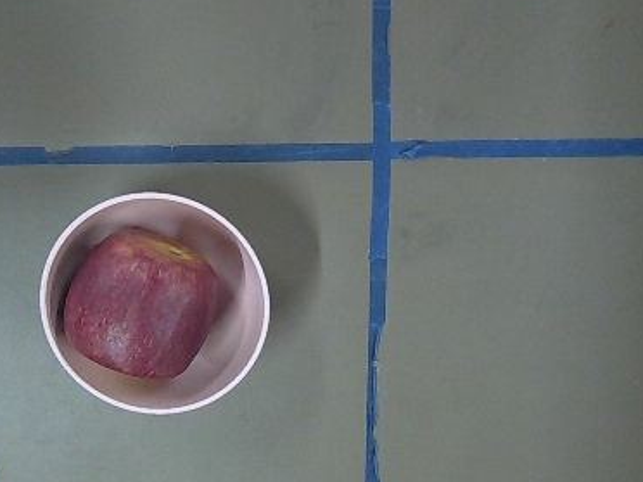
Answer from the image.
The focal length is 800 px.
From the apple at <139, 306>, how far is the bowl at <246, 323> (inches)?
2.6 in
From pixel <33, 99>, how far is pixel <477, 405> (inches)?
12.3 in
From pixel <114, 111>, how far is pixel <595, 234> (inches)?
11.1 in
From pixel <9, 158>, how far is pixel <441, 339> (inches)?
10.6 in
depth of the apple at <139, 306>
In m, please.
0.410 m
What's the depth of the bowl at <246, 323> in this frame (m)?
0.451 m
